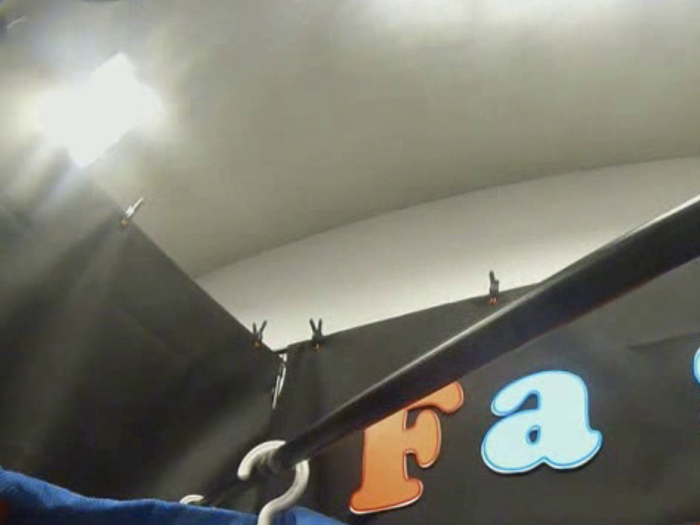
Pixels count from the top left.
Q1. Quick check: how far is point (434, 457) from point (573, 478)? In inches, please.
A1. I'd say 12.2 in.

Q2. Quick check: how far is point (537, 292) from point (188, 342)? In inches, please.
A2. I'd say 47.4 in.

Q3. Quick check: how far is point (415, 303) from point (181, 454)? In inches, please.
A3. I'd say 41.5 in.

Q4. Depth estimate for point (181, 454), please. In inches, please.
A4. That's 40.2 in.

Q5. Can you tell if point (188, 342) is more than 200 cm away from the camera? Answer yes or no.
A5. No

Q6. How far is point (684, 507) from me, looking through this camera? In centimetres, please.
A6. 50.8 cm from the camera.

